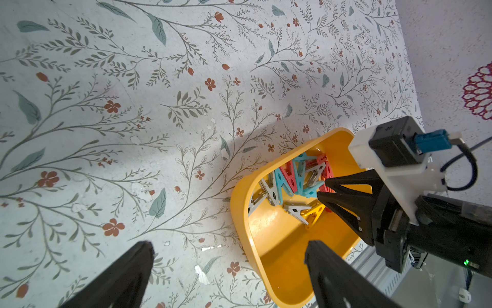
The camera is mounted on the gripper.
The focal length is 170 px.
Report the distance the red clothespin at (x=289, y=175) lies ahead of the fingertips along the gripper's heading. I need it in centimetres.
Answer: Still 17.9 cm.
Along the approach vector, what's the offset from the TCP to the shallow yellow plastic storage box at (x=274, y=235) in centimetres?
Answer: Around 12.3 cm to go.
how far sideways is the red clothespin at (x=289, y=175) from the tool tip
I need it in centimetres.
Answer: I'd say 8.9 cm to the right.
